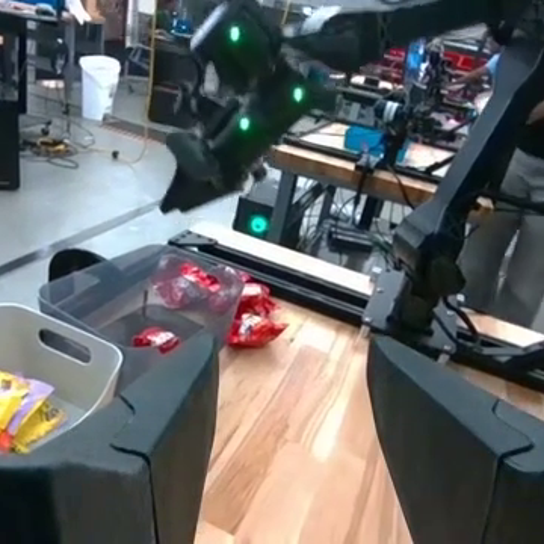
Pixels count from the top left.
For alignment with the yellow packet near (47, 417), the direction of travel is left.
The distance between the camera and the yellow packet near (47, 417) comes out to 41 cm.
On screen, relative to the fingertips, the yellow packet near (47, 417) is lower.
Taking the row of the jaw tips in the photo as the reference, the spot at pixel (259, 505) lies below it.
